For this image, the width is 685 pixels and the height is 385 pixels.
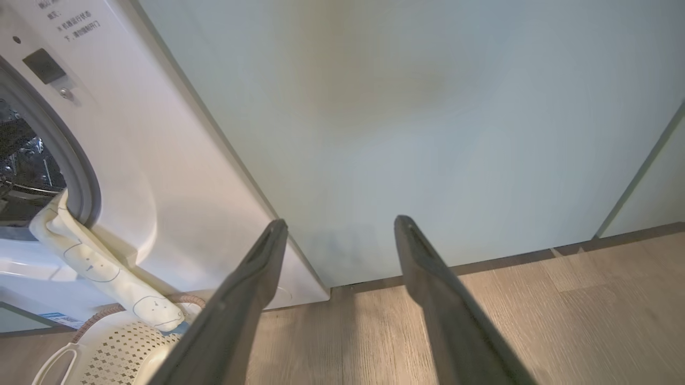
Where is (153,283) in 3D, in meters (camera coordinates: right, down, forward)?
(-0.291, 0.138, 0.393)

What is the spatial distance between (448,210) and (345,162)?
0.15 meters

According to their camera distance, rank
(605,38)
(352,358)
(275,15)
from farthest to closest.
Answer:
1. (352,358)
2. (605,38)
3. (275,15)

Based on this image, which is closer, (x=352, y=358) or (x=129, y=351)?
(x=352, y=358)

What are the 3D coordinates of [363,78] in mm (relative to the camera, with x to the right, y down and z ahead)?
(16, -86, 192)

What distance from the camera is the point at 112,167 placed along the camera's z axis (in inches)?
10.06

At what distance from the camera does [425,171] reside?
0.26 metres

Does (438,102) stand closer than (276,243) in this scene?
No

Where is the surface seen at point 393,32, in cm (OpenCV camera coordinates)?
(3.5, -10.8, 17.1)

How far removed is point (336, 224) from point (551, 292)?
15.82 inches

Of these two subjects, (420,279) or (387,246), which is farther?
(387,246)

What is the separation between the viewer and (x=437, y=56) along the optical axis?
0.603ft

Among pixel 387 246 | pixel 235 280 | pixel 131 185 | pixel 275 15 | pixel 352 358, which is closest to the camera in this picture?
pixel 235 280

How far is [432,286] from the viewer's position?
7.7 centimetres

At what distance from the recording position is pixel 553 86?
0.676ft

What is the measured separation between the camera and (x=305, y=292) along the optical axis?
443mm

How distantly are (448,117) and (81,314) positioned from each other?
72.7cm

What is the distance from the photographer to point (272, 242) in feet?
0.29

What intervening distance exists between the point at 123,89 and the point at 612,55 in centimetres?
37.6

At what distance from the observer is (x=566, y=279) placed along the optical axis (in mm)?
436

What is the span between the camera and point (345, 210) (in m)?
0.30

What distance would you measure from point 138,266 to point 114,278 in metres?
0.05

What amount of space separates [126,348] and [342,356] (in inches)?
16.53
